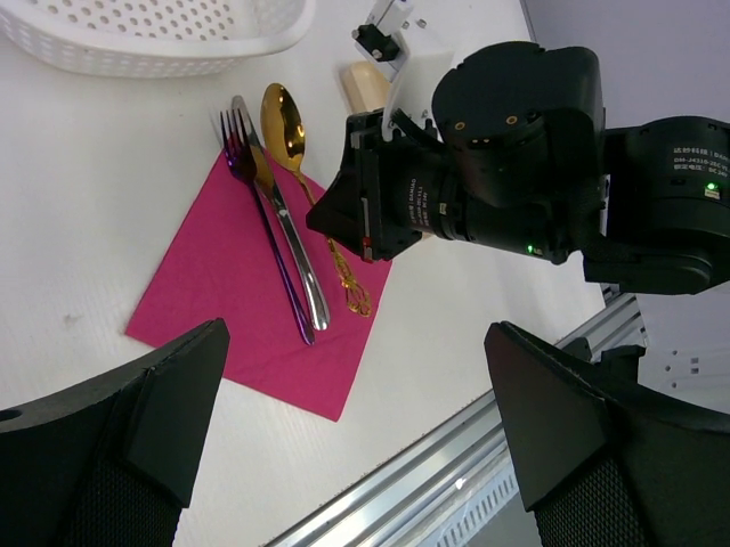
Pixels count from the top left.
1. If the arm swaps the places of the fork at pixel <236, 148> and the gold handle at pixel <358, 299>, which way does the fork at pixel <236, 148> travel in the image, left or right?
right
2. Answer false or true: in the wrist camera view, the gripper is to the right of the gold utensil at pixel <285, 137>.
true
3. Suppose a bug flipped the camera feed horizontally. Would the fork at pixel <236, 148> then show up to the right or left of the gold handle at pixel <358, 299>?
right
4. From the wrist camera's view, on which side of the gripper, right or left, could another object sit without sharing the gold utensil at pixel <285, 137>'s side?
right
